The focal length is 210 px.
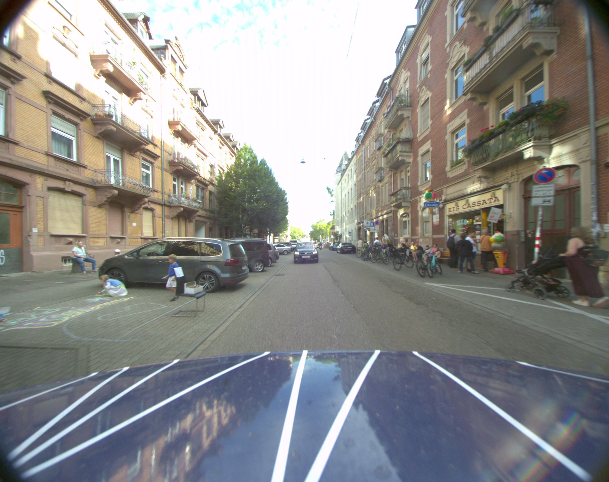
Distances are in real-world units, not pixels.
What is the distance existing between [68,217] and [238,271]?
1100 cm

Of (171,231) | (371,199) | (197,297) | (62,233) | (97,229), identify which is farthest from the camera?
(371,199)

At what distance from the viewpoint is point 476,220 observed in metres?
10.1

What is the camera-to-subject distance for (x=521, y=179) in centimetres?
793

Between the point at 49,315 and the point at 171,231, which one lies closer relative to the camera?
the point at 49,315

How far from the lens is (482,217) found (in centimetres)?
979

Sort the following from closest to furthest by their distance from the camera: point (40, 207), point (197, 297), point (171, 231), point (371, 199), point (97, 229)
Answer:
point (197, 297)
point (40, 207)
point (97, 229)
point (171, 231)
point (371, 199)

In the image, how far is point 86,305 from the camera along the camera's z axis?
5570 millimetres

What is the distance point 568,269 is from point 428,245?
9.96m

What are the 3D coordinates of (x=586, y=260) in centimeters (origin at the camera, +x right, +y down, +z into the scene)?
(563, 35, 429)

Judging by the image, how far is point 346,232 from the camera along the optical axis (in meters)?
44.8

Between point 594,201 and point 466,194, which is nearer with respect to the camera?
point 594,201

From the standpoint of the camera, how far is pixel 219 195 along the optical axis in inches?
1122

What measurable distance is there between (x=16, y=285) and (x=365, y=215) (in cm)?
2927

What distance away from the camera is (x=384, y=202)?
21757 millimetres

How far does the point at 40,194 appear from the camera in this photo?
9.62 m

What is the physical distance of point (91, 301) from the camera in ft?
19.4

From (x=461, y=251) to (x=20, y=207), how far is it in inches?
740

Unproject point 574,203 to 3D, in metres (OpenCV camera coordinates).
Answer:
(8.25, -1.21, 6.56)

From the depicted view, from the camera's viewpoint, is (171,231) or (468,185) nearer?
(468,185)

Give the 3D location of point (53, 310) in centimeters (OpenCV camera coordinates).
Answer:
(-612, 162, 519)

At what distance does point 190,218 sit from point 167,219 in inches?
126

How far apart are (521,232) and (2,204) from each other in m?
21.3
